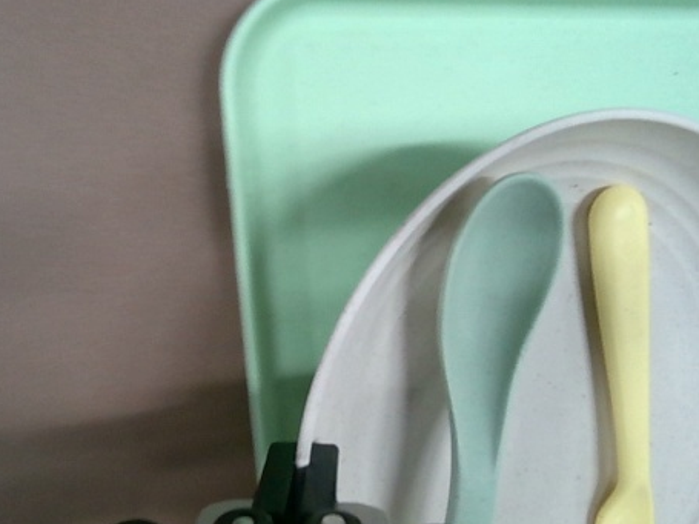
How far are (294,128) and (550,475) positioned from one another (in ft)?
0.50

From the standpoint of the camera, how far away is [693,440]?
22.2 cm

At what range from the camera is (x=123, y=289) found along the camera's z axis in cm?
18.3

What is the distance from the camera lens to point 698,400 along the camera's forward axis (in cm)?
22.0

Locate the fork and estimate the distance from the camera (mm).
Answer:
(622, 380), 211 mm

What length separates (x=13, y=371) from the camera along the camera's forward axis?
0.579 feet

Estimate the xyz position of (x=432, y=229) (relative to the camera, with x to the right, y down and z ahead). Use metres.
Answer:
(0.024, -0.009, 0.173)

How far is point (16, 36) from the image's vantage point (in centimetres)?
16.6

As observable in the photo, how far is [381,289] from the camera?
6.63 inches

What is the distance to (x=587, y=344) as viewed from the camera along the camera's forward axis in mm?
213

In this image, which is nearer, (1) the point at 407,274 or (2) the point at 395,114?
(1) the point at 407,274

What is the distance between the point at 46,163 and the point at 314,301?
0.09 meters

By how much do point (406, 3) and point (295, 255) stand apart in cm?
8.9

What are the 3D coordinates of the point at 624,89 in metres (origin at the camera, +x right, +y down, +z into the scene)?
(0.105, -0.066, 0.229)

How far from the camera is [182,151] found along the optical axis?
0.602 feet

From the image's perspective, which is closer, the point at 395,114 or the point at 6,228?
the point at 6,228

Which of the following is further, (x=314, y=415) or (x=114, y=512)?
(x=114, y=512)

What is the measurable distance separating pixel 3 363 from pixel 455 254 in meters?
0.14
